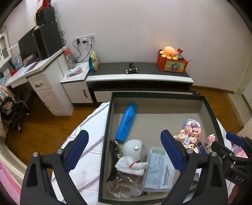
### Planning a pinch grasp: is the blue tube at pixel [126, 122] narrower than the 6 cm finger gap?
Yep.

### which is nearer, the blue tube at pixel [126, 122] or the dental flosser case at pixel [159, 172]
Looks like the dental flosser case.

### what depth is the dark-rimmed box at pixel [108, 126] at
It's roughly 0.195 m from the lens.

